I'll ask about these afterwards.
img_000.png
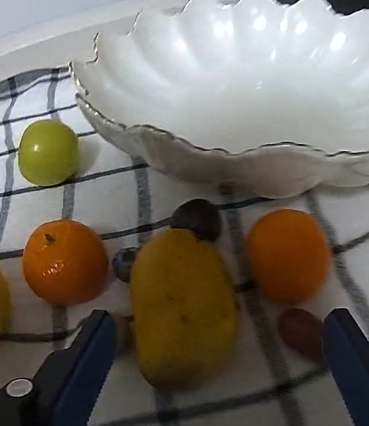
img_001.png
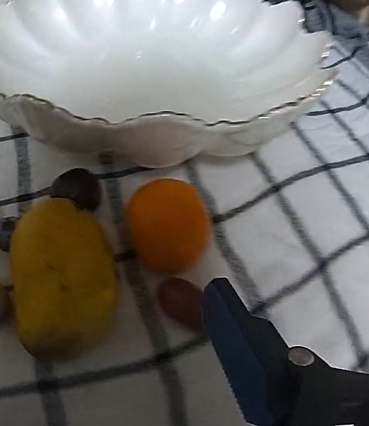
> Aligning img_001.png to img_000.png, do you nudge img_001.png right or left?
right
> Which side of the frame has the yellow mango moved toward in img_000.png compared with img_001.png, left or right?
right
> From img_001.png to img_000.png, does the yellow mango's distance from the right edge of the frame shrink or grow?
shrink
